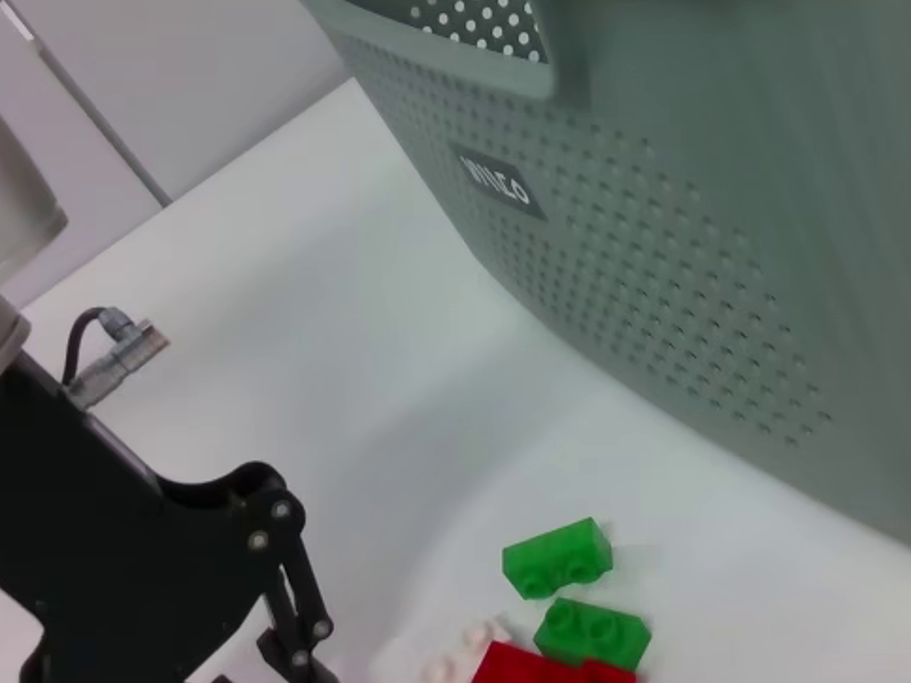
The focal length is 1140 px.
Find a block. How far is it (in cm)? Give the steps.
Location: (557, 557)
Edge pixels: (509, 579), (610, 542)
Apparent size = √((610 - 509)² + (579 - 542)²) = 108 px
Physical size ≈ 3.4 cm
Depth = focal length · physical size / apparent size = 1140 · 3.4 / 108 = 35.9 cm
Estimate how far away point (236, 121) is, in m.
0.78
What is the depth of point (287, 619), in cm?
33.5
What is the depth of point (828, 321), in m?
0.25
